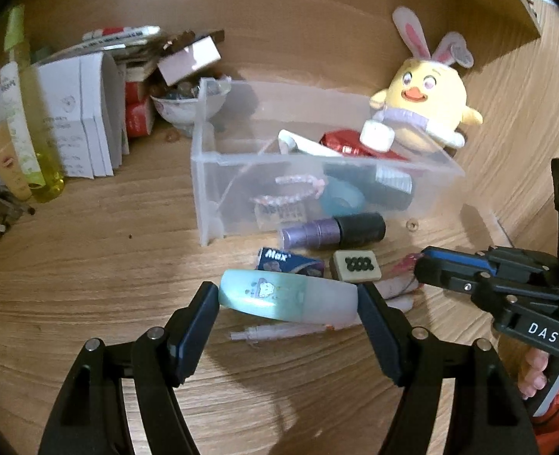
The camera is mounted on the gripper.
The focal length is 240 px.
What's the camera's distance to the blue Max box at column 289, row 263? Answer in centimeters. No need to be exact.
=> Approximately 17 centimeters.
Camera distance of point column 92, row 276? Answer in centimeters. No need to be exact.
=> Around 13 centimeters.
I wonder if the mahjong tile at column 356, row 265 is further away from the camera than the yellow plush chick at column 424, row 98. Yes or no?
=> No
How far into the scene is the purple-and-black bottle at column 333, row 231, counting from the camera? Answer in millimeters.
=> Looks like 175 millimeters.
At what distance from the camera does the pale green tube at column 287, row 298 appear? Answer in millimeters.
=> 112 millimeters, roughly.
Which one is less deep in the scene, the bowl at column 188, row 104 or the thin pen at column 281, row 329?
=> It looks like the thin pen is nearer.
